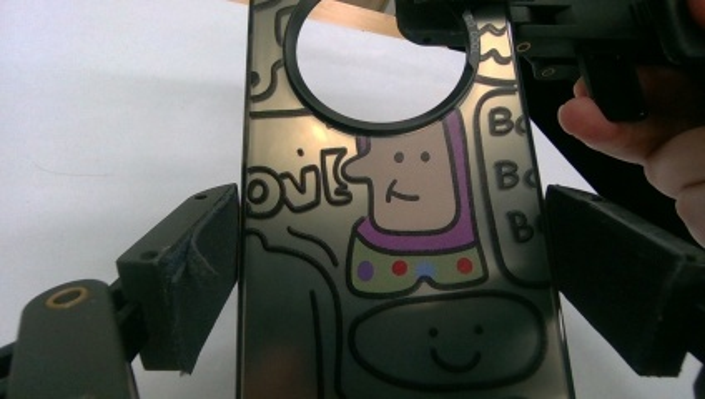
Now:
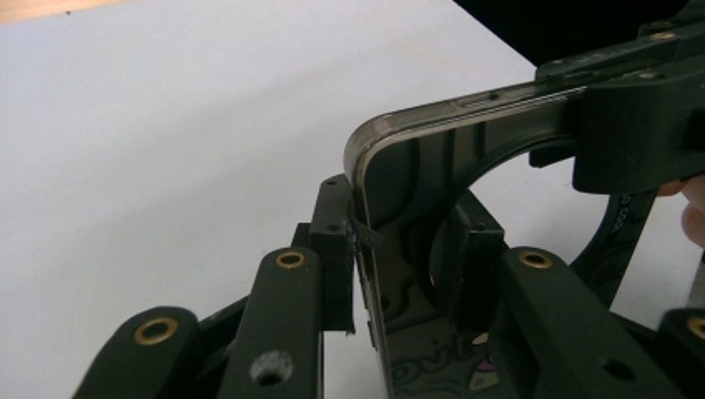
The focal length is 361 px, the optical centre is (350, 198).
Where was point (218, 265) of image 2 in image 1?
hidden
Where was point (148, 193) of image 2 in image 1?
[145, 162]
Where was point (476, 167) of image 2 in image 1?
moved
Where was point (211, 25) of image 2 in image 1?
hidden
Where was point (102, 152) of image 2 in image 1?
[118, 104]
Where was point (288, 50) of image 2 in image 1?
[354, 90]
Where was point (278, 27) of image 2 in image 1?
[351, 69]
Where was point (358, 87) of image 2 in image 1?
hidden
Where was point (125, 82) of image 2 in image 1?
[179, 55]
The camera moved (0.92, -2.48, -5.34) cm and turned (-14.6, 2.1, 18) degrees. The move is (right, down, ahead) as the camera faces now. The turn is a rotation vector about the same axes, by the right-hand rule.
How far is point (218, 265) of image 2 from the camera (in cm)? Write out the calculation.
Match in image 1: hidden, so can't triangulate
Depth by eye ≈ 21.1 cm
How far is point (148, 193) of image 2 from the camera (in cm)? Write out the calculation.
Match in image 1: (145, 162)
Lens distortion: small
With the camera's turn undone = (145, 162) rotated by (14.6, -2.1, -18) degrees = (103, 138)
Disparity in y = 138 - 193 = -55 px
Pixels from centre = 138 - 198 = -60 px
Depth = (focal length · move down - pixels from centre · move ahead) / disparity = (361 · (-2.48) - (-60) · (-5.34)) / (-55) = (-895.28 - 320.4) / (-55) = -1215.68 / (-55) = 22.1 cm
